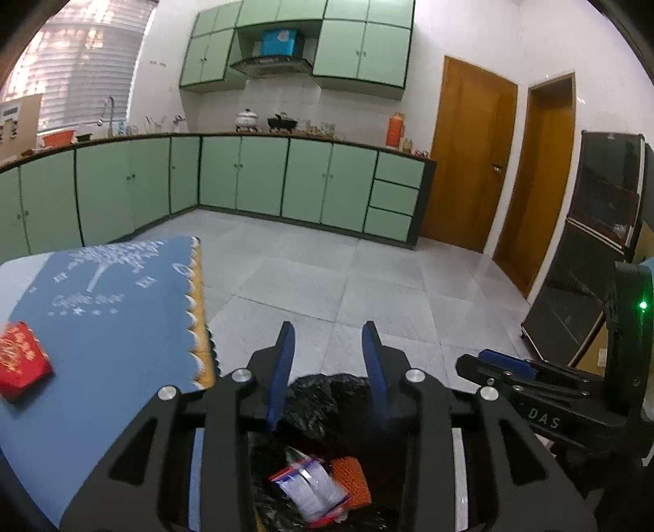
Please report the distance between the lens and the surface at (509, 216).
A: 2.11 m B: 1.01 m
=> A
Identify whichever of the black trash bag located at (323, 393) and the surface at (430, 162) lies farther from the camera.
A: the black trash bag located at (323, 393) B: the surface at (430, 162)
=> B
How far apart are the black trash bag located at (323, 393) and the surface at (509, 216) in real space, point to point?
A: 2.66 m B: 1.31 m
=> A
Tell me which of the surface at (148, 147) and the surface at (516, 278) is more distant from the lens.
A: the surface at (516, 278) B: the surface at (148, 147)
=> A
